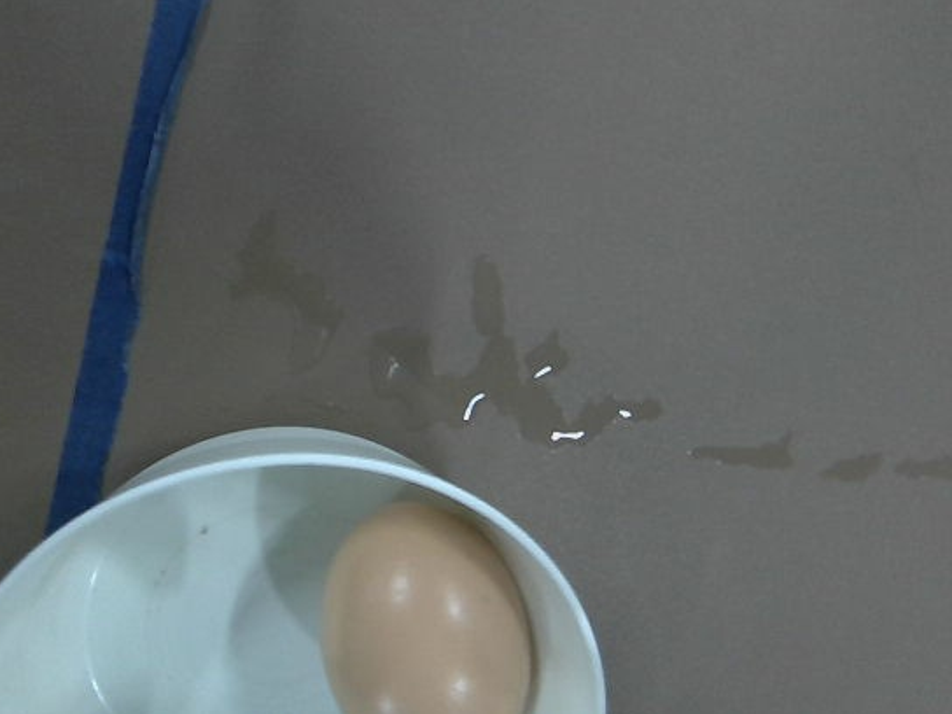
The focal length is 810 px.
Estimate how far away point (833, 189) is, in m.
0.193
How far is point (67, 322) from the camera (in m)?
0.173
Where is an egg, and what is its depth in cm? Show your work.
Position in the image: (424, 620)
Edge pixels: (324, 620), (525, 620)
Size in the image = 525 − 324 = 201 px
Physical size ≈ 4.2 cm
Depth = focal length × physical size / size in the image = 810 × 4.2 / 201 = 16.9 cm
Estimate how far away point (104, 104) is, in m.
0.164
